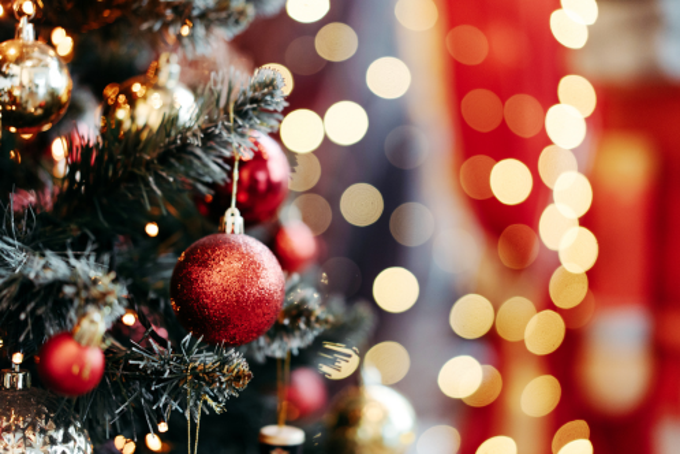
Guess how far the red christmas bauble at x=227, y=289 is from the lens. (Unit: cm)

The camera is 33.6 cm from the red christmas bauble at x=227, y=289.

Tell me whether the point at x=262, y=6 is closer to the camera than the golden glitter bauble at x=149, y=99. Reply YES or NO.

NO

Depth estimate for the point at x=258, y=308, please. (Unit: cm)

33.9 cm.

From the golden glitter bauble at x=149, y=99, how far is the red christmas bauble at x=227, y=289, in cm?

That's roughly 15.5 cm.

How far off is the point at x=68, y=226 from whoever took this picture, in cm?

I'd say 36.3 cm.

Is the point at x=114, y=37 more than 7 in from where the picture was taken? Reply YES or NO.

YES

